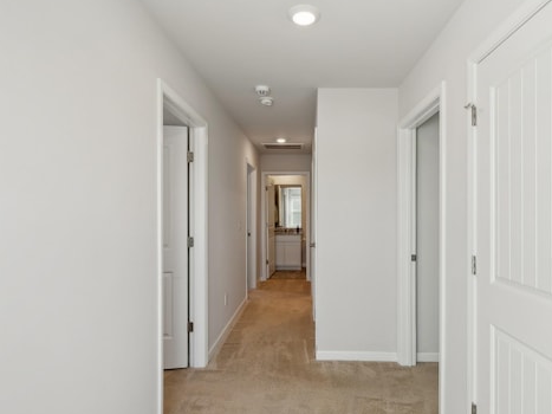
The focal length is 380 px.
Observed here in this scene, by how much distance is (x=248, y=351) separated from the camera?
3.52 m

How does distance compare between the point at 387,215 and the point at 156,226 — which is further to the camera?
the point at 387,215

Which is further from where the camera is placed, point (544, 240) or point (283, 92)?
point (283, 92)

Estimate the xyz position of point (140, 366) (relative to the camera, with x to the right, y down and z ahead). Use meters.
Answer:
(-0.70, 0.82, 1.98)

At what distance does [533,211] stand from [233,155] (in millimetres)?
3608

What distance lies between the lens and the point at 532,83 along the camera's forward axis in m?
1.28

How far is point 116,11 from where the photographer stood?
1.76m

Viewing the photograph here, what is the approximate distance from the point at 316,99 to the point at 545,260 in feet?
9.14

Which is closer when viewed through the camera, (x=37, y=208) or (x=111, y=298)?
(x=37, y=208)

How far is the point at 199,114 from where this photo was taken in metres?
3.01

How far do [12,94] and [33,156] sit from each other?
0.61 feet

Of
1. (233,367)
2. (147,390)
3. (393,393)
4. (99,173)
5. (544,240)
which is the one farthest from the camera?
(233,367)

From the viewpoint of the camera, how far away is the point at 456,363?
6.48ft

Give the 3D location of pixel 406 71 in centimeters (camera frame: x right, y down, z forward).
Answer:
(100, -103, 285)

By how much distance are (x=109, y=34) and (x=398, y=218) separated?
244cm

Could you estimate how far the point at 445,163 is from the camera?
7.04 feet

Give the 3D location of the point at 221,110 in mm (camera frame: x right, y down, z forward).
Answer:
(-540, -971, 3900)

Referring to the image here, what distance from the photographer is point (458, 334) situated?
1.96 m

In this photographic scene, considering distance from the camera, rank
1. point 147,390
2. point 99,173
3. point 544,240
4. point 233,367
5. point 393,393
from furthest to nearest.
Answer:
point 233,367 > point 393,393 > point 147,390 > point 99,173 > point 544,240

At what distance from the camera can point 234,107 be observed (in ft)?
13.1

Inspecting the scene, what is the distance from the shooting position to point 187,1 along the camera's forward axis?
1984mm

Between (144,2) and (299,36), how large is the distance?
2.87 feet

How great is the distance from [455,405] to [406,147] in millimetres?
1969
